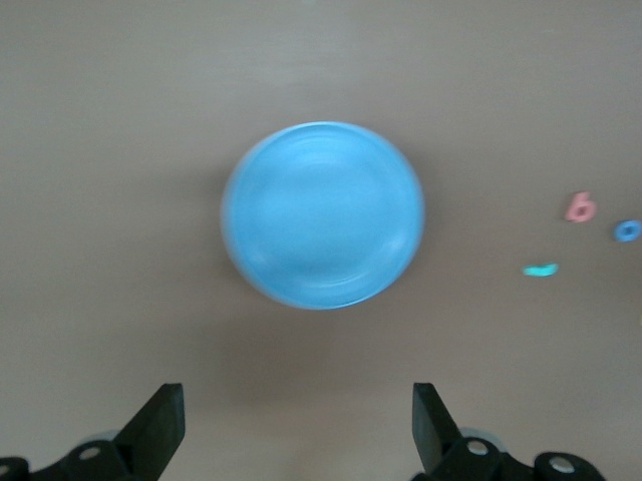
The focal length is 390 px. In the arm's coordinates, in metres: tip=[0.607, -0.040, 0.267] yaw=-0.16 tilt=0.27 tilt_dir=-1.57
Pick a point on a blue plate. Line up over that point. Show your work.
Blue plate: pixel (322, 222)
Spot straight below the gripper: (303, 218)
Offset right in the picture ~ 0.020 m
Offset up in the picture ~ -0.006 m
Picture right, in the arm's axes = (cos(yaw), sin(yaw)) = (cos(-0.16), sin(-0.16)) = (0.987, -0.159)
Picture up, in the arm's axes = (-sin(yaw), cos(yaw)) = (0.159, 0.987)
Move = offset right * picture right + offset up * picture up = 0.020 * (0.987, -0.159) + (-0.006) * (0.159, 0.987) = (0.019, -0.009) m
Target = tip + move = (0.607, -0.040) + (0.019, -0.009) = (0.626, -0.049) m
Length of the move = sqrt(0.019**2 + (-0.009)**2) = 0.021 m
Already lined up (within 0.02 m)? 0.021 >= 0.02, so no
